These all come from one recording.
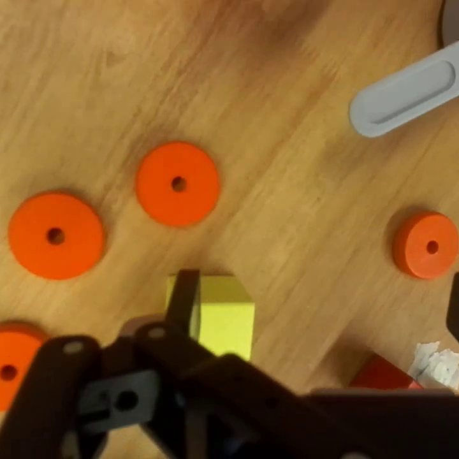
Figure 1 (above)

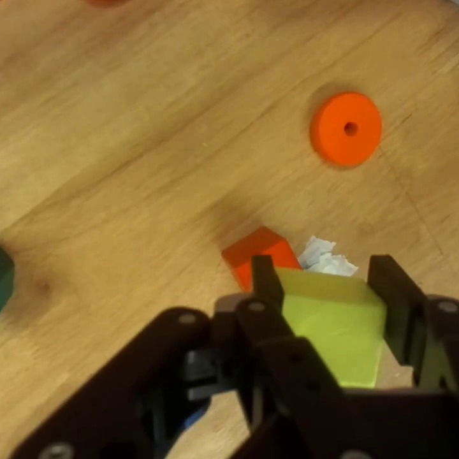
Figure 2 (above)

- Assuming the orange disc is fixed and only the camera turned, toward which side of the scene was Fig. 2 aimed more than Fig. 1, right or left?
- left
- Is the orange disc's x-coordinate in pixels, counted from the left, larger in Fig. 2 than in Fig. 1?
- yes
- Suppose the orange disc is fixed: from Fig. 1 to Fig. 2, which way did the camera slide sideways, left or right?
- left
